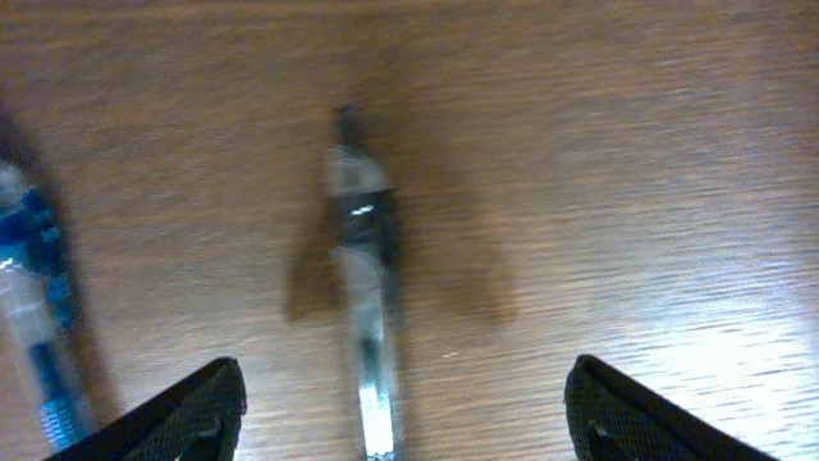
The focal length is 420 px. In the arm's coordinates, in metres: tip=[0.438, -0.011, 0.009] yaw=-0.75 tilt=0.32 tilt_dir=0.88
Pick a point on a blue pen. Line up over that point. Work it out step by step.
Blue pen: at (35, 286)
Where the gripper would land: (409, 342)
Error right in the picture ≈ -0.098 m
Error up in the picture ≈ 0.017 m
Picture right, in the arm's axes = (cos(yaw), sin(yaw)) = (cos(-0.75), sin(-0.75)) = (0.732, -0.682)
Picture up, in the arm's axes = (-sin(yaw), cos(yaw)) = (0.682, 0.732)
Move = error right × picture right + error up × picture up = -0.098 × (0.732, -0.682) + 0.017 × (0.682, 0.732) = (-0.060, 0.079) m
Goal = tip + move = (0.438, -0.011) + (-0.060, 0.079) = (0.378, 0.068) m
Length of the move = √((-0.060)² + 0.079²) = 0.099 m
Lined up already (within 0.02 m)? 0.099 ≥ 0.02, so no
